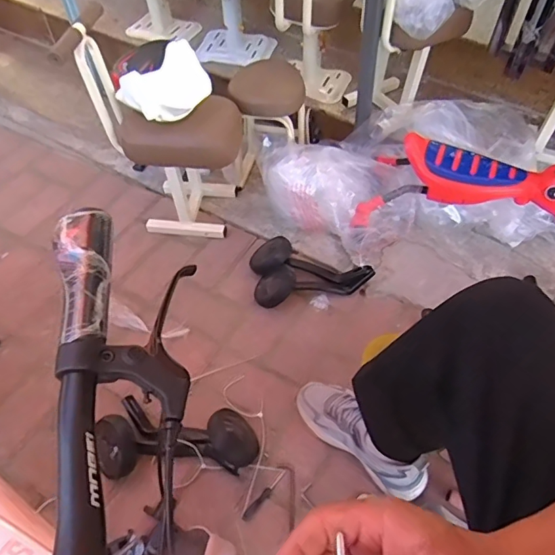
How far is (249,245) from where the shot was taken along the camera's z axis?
118.6 cm

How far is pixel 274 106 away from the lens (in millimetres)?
1101

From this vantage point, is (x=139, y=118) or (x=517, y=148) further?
(x=517, y=148)

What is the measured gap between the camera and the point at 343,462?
88.9 cm

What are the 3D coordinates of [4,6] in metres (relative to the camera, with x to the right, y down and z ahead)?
(-0.862, -0.858, 1.558)

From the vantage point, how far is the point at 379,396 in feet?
2.336

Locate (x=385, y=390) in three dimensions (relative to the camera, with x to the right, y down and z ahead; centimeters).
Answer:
(15.6, 16.2, 68.3)

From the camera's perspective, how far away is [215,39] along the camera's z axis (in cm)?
147.5

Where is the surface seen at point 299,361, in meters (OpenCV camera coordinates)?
(0.049, 0.179, 1.024)

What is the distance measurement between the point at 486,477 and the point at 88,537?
41.2cm

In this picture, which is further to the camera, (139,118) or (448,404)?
(139,118)

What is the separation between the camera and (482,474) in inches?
20.42

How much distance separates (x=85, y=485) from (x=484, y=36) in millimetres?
1384

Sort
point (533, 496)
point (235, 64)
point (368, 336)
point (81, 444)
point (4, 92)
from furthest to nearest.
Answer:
point (4, 92) > point (235, 64) > point (368, 336) > point (533, 496) > point (81, 444)

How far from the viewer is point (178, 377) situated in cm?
34.6

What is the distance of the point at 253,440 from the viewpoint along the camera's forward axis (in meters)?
0.892

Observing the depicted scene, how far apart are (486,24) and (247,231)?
2.687 ft

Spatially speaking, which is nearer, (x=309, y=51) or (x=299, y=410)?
(x=299, y=410)

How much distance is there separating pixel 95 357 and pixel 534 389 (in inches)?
17.12

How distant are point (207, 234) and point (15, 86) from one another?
0.943 m

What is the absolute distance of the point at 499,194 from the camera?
103.9 centimetres

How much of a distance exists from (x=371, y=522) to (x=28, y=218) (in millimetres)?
1204

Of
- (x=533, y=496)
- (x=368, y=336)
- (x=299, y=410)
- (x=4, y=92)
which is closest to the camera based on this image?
(x=533, y=496)
